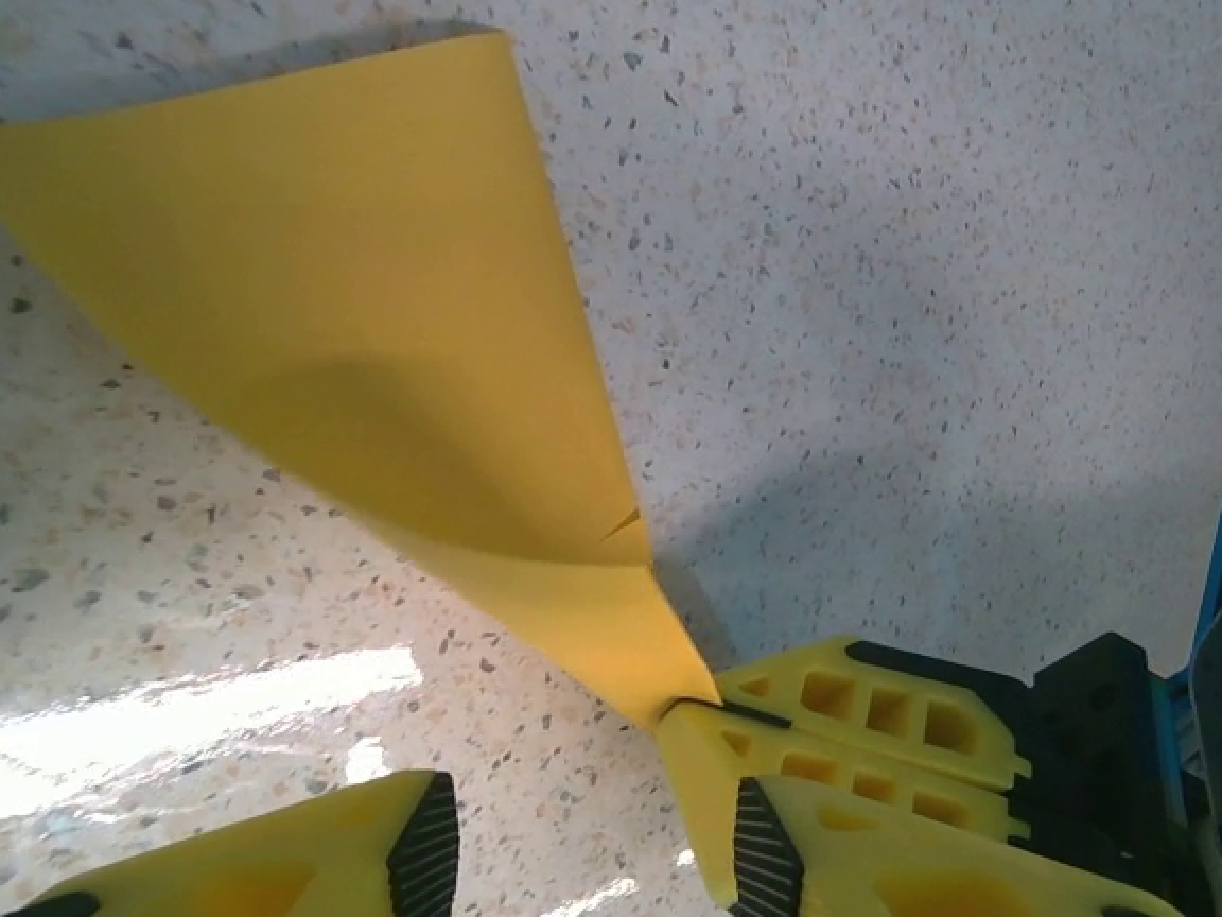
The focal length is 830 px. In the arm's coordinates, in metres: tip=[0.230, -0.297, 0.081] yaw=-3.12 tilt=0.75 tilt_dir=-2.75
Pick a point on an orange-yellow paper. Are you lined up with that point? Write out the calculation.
Orange-yellow paper: at (323, 249)
Where the gripper would land if lowered straight down: (334, 634)
Gap right in the image ≈ 0.002 m
Gap up in the image ≈ 0.066 m
Image right, in the arm's axes = (cos(yaw), sin(yaw)) = (cos(-3.12), sin(-3.12)) = (-1.000, -0.022)
Image up, in the arm's axes = (-sin(yaw), cos(yaw)) = (0.022, -1.000)
Move = gap right × image right + gap up × image up = 0.002 × (-1.000, -0.022) + 0.066 × (0.022, -1.000) = (-0.001, -0.066) m
New position = tip + move = (0.230, -0.297) + (-0.001, -0.066) = (0.229, -0.363) m
Distance to move = √((-0.001)² + (-0.066)²) = 0.066 m
Lined up (within 0.02 m)? 0.066 ≥ 0.02, so no
